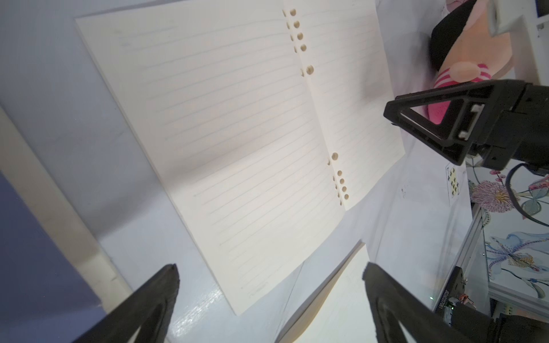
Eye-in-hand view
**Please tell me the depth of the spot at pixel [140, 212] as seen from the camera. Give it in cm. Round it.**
It's 12 cm away.

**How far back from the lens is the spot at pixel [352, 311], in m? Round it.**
That's 0.23 m.

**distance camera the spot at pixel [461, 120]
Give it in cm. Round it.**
Roughly 16 cm.

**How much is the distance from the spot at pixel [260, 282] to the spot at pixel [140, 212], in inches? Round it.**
It's about 4 in.

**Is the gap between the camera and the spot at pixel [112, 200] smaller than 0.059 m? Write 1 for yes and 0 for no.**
0

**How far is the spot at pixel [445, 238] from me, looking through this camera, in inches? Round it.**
Looks like 16 in.

